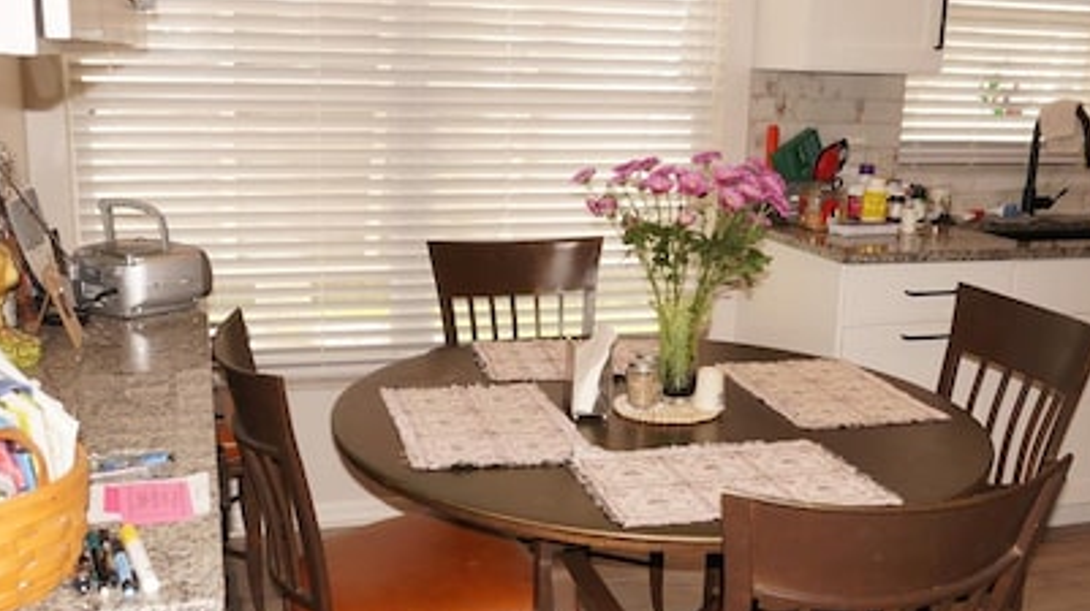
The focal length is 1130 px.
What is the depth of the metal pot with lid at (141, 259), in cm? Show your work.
Endpoints: (70, 262), (211, 262)
True size ≈ 31.7 cm
Apparent size = 211 - 70 = 141 px
Distance from the camera = focal length * true size / apparent size = 1130 * 31.7 / 141 = 254.0 cm
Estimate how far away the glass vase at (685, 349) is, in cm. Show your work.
Endpoints: (692, 301), (683, 397)
True size ≈ 18.4 cm
Apparent size = sqrt((692 - 683)^2 + (397 - 301)^2) = 96 px
Distance from the camera = focal length * true size / apparent size = 1130 * 18.4 / 96 = 216.6 cm
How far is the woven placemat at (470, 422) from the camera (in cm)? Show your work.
Endpoints: (396, 432), (573, 423)
True size ≈ 32.1 cm
Apparent size = sqrt((573 - 396)^2 + (432 - 423)^2) = 177 px
Distance from the camera = focal length * true size / apparent size = 1130 * 32.1 / 177 = 204.9 cm
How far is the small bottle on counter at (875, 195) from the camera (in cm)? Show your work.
Endpoints: (874, 168), (870, 223)
True size ≈ 17.2 cm
Apparent size = sqrt((874 - 870)^2 + (223 - 168)^2) = 55 px
Distance from the camera = focal length * true size / apparent size = 1130 * 17.2 / 55 = 353.4 cm
